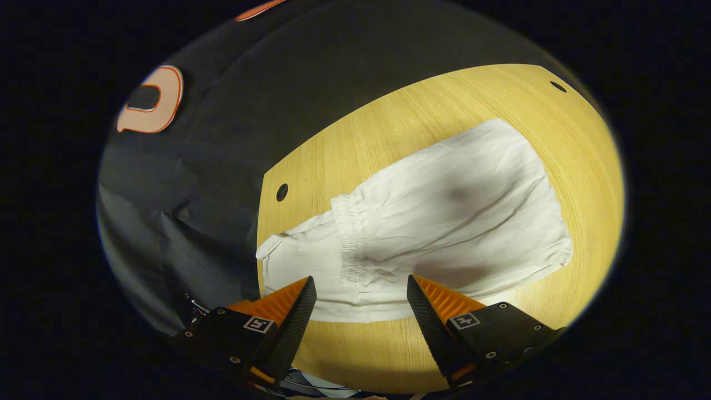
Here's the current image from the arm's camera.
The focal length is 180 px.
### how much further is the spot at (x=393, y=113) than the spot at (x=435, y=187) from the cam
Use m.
0.114 m

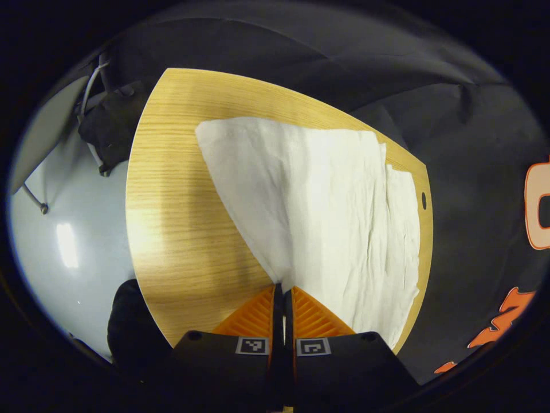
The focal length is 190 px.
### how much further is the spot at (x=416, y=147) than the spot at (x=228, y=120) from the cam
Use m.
0.364 m

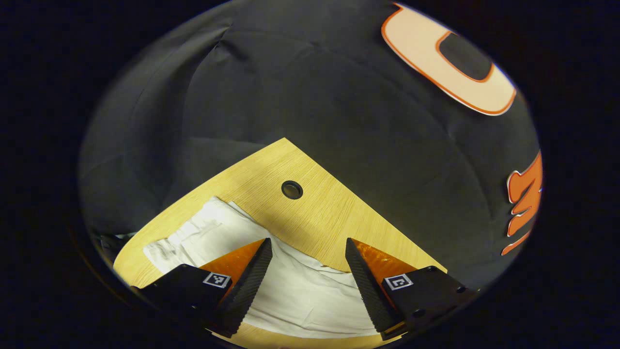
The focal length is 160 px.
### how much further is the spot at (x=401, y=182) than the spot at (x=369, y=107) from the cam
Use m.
0.070 m

